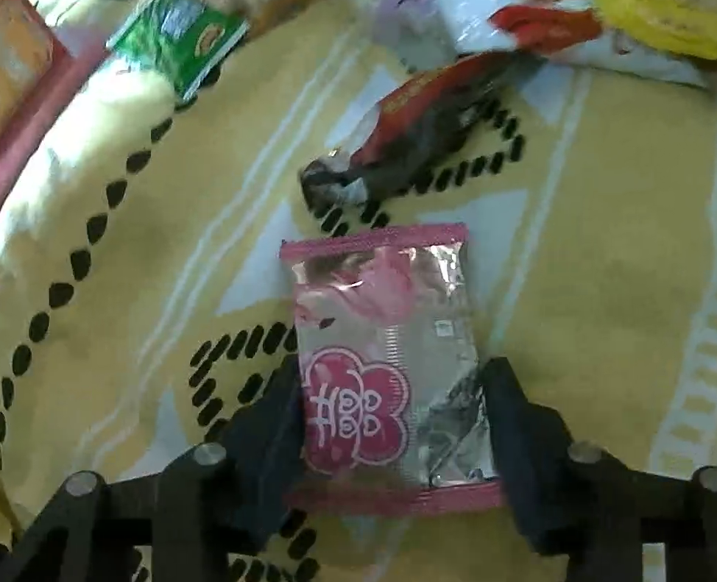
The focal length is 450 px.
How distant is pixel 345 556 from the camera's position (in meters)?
0.107

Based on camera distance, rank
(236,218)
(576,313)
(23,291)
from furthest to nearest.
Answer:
(23,291), (236,218), (576,313)

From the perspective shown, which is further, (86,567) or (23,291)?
(23,291)

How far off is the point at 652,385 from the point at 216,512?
10.9cm

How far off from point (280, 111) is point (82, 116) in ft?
0.491

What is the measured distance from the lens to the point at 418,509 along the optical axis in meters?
0.105

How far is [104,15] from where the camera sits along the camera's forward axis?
266 mm

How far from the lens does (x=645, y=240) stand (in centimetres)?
11.4

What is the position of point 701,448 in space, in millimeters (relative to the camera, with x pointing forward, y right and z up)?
(91, 91, -46)

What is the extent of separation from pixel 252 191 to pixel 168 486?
116 mm

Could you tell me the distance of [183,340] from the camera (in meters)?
0.148

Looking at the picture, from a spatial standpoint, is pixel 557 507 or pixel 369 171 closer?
pixel 557 507

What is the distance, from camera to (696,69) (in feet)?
0.386

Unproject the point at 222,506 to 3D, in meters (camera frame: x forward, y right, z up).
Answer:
(0.074, -0.025, -0.040)

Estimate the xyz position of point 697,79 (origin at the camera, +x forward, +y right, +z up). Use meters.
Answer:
(0.120, 0.127, 0.077)

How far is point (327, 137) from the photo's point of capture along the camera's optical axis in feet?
0.527

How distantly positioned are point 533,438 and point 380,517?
4.8 centimetres

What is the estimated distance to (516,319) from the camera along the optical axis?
0.119m

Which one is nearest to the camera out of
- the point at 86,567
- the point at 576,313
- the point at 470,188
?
the point at 86,567

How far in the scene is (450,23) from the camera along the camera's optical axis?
0.123 metres

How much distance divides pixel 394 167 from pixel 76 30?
31.6cm

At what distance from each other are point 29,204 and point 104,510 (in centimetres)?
22.4

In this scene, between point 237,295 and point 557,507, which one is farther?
point 237,295
